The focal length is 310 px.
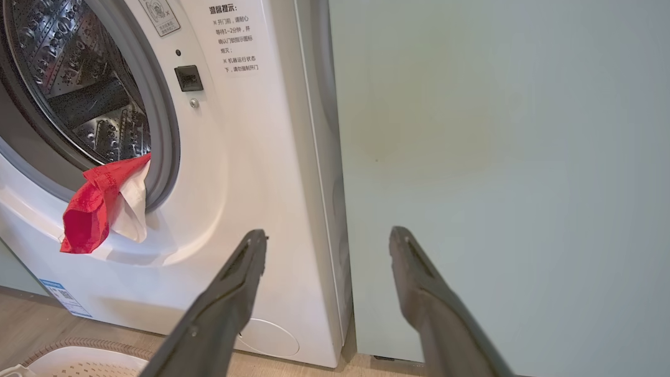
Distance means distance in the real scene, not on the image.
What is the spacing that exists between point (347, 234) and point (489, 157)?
166 millimetres

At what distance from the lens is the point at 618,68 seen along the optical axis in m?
0.201

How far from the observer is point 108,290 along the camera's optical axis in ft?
1.700

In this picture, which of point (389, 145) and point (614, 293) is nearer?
point (389, 145)

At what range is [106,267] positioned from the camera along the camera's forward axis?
0.471 metres

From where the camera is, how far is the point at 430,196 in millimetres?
281

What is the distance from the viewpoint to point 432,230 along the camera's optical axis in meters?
0.303

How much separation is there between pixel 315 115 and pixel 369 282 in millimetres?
207

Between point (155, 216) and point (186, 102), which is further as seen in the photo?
point (155, 216)

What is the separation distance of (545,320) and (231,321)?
396 millimetres

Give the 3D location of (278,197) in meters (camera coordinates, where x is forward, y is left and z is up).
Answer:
(0.308, 0.058, -0.009)

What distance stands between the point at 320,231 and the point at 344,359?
0.326 m

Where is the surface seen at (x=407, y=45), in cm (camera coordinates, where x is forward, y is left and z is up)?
(21.6, -5.1, 10.1)

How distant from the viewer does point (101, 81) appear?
0.575m

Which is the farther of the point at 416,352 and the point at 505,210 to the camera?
the point at 416,352

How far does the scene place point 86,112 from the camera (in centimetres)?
53.5

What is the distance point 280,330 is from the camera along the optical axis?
45.8 cm

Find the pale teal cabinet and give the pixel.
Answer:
(517, 150)
